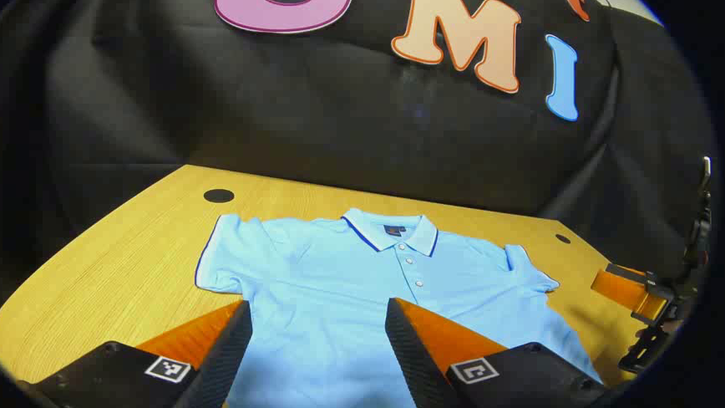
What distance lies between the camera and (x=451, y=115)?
1.685ft

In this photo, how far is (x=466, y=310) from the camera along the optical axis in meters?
0.272

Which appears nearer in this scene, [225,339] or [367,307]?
[225,339]

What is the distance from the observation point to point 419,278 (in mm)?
321

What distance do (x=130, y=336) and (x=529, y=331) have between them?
40.3 centimetres

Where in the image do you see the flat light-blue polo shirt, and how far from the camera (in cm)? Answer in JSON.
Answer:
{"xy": [339, 308], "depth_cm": 24.6}

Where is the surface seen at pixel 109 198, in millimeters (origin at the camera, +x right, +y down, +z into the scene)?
(-574, -8, 406)

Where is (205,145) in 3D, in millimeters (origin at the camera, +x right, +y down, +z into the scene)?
(-320, -139, 471)

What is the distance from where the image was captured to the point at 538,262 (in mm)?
412

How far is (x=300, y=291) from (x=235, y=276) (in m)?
0.071

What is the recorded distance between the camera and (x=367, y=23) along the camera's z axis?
0.397 meters

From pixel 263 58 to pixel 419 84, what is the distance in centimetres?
30.7

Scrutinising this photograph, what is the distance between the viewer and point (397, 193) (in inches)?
23.28

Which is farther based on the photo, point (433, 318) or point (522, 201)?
point (522, 201)

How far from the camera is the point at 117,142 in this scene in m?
0.378

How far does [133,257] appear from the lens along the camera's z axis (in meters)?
0.215

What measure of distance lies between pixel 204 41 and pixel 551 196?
989mm

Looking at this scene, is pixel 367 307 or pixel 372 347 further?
pixel 367 307
